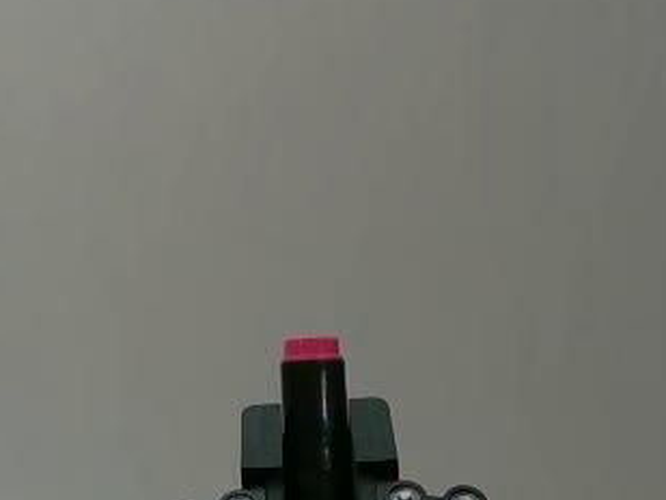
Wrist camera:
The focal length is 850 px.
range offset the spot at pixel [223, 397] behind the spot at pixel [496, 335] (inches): 2.0
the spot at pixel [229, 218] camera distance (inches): 14.2
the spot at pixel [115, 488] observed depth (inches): 16.7
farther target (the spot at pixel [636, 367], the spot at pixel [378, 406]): spot at pixel [636, 367]
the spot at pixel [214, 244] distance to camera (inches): 14.4
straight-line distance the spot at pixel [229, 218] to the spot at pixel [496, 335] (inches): 4.7
